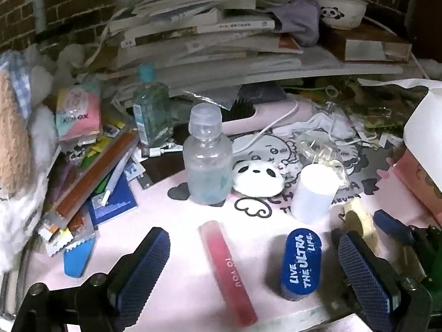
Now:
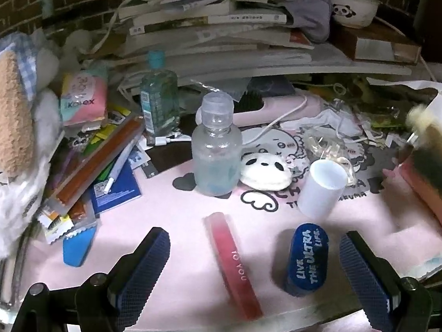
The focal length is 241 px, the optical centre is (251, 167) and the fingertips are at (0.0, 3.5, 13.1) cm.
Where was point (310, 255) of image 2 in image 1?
[303, 259]
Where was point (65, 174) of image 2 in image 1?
[63, 188]
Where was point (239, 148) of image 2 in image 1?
[230, 156]
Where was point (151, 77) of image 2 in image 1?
[143, 90]
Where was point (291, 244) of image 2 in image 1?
[284, 249]
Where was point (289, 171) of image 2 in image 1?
[282, 176]
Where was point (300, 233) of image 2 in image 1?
[292, 238]
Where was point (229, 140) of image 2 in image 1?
[219, 150]
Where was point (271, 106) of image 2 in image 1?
[263, 112]
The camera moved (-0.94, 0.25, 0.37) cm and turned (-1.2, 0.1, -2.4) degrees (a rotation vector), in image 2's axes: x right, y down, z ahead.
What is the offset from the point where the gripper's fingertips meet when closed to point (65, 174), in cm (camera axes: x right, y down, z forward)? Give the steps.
Match in image 1: (63, 188)
Lens distortion: too large to triangulate
Estimated depth ≈ 22.4 cm
Right of the camera ≈ -22.2 cm
Down from the camera ≈ 0.9 cm
Offset = (right, down, depth) - fingertips = (-22.2, 0.9, 22.4) - (0.0, 3.5, 13.1) = (-22.2, -2.6, 9.3) cm
Would closing now pinch that exact spot? no
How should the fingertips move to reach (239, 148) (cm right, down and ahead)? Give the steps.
Match in image 1: (230, 156)
Lens distortion: small
Corrected for the turn = (230, 156) rotated by (1.2, -0.1, 2.4) degrees = (230, 150)
Disparity in x = 230 - 239 = -9 px, too small to triangulate
Estimated depth ≈ 22.3 cm
Right of the camera = (x - centre x) × depth / focal length = (239 - 251) × 22.3 / 241 = -1.1 cm
Down from the camera = (y - centre y) × depth / focal length = (148 - 167) × 22.3 / 241 = -1.8 cm
Offset = (right, down, depth) - fingertips = (-1.1, -1.8, 22.3) - (0.0, 3.5, 13.1) = (-1.1, -5.3, 9.2) cm
Would closing now pinch that exact spot? no
